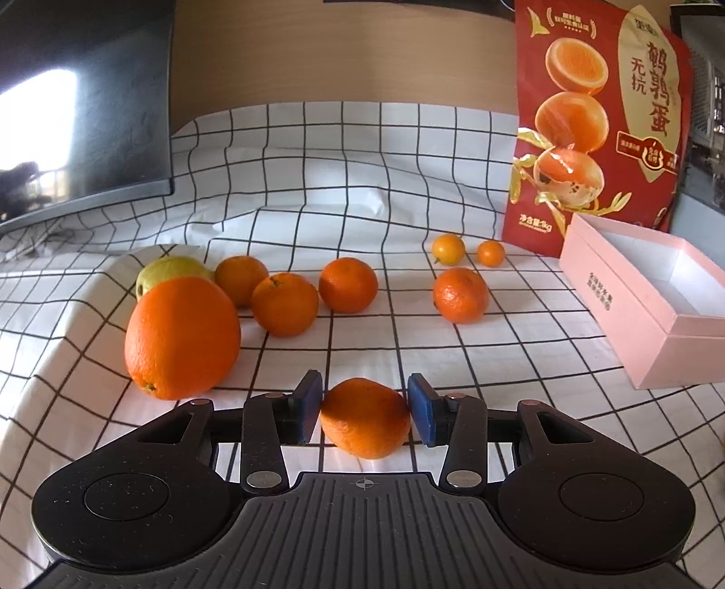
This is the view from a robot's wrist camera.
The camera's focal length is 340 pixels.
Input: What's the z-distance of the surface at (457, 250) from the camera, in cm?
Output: 33 centimetres
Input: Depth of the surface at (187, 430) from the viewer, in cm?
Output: 7 centimetres
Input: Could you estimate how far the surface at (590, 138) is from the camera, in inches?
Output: 11 inches
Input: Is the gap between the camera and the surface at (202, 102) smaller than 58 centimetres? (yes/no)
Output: yes
